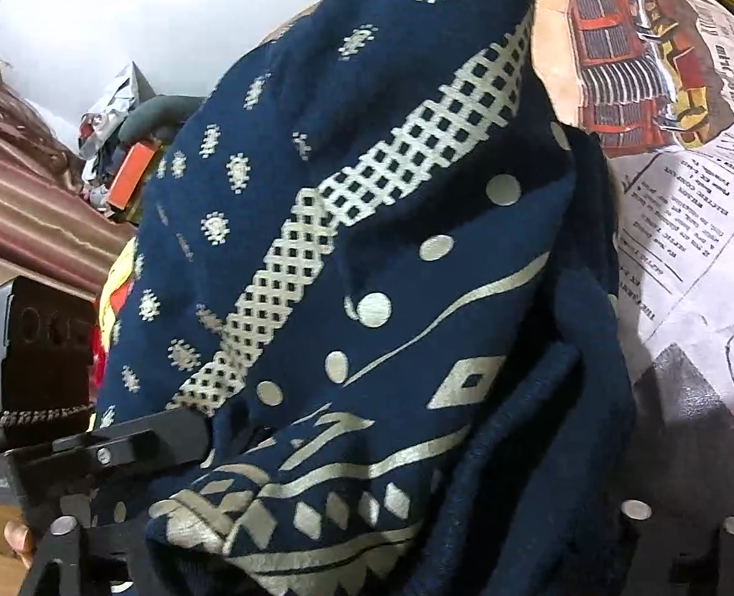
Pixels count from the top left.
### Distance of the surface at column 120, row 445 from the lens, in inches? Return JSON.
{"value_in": 3.7}

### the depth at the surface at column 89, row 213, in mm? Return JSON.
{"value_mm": 1489}

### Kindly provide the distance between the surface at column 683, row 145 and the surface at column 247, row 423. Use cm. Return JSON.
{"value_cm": 22.2}

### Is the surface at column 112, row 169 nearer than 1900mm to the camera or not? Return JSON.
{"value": true}

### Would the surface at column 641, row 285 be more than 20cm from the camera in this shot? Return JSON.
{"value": false}

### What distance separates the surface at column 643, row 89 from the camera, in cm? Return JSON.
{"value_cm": 16.6}

